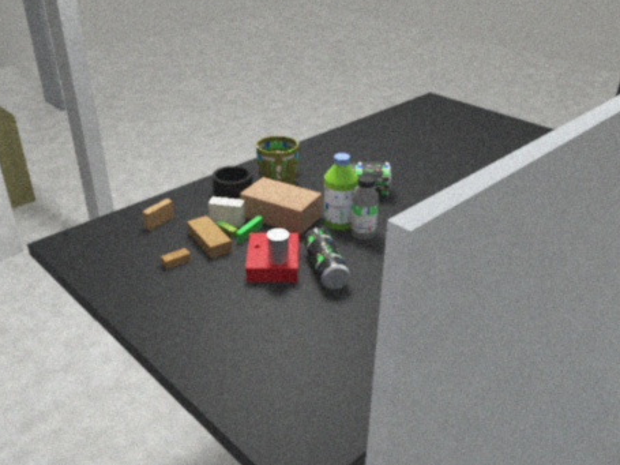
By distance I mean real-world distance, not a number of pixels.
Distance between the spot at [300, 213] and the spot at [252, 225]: 102 mm
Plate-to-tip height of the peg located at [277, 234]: 52 mm
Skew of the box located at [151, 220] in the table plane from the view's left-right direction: 55°
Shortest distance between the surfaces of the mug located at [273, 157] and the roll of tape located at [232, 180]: 21 mm
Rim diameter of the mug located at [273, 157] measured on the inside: 91 mm
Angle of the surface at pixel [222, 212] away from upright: 1°
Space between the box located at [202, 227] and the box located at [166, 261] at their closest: 36 mm
